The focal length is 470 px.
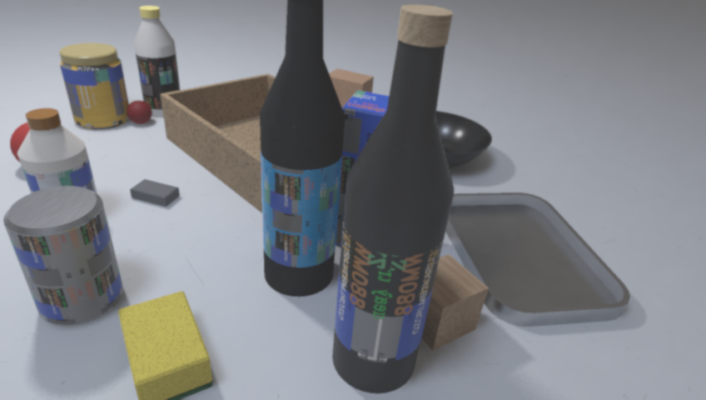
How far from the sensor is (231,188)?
656mm

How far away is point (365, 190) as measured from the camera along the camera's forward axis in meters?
0.31

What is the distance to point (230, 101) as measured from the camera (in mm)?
814

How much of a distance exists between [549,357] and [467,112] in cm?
62.5

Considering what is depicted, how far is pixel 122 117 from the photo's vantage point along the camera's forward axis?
2.590ft

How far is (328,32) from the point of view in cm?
146.3

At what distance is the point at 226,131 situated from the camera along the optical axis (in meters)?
0.80

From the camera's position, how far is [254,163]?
585 mm

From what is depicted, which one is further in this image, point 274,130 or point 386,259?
point 274,130

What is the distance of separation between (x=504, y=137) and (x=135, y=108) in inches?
25.60

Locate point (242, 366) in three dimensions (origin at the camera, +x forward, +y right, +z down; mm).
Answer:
(414, -97, 145)

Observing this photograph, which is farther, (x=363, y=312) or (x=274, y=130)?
(x=274, y=130)

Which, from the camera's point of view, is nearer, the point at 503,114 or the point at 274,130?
the point at 274,130

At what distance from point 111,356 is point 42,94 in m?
0.68

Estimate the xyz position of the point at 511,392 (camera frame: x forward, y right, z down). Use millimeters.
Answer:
(414, 139, 168)

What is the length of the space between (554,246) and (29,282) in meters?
0.57

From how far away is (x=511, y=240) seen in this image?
1.971ft

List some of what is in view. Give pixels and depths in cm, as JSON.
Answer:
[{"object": "block", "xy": [155, 192], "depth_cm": 60.6}, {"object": "jar", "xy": [95, 85], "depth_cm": 73.6}, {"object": "bottle", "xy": [395, 217], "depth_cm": 30.5}]
